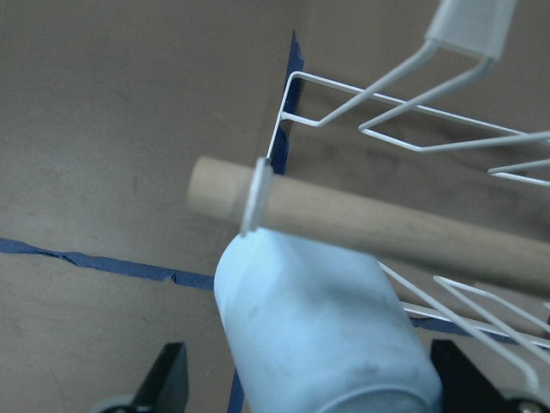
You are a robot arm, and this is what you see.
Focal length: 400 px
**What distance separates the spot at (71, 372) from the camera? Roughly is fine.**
About 11 in from the camera.

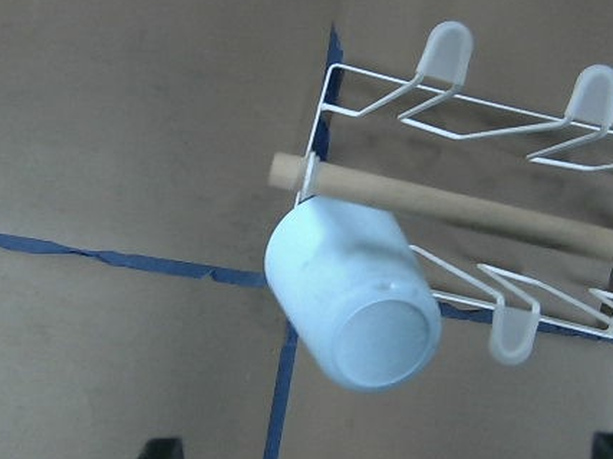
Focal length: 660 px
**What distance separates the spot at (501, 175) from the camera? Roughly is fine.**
About 17 in from the camera.

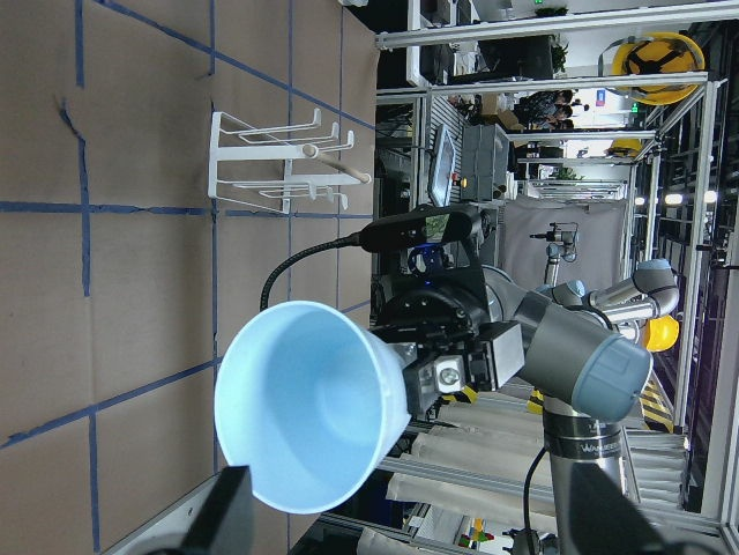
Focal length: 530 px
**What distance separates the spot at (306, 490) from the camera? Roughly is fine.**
About 9 in from the camera.

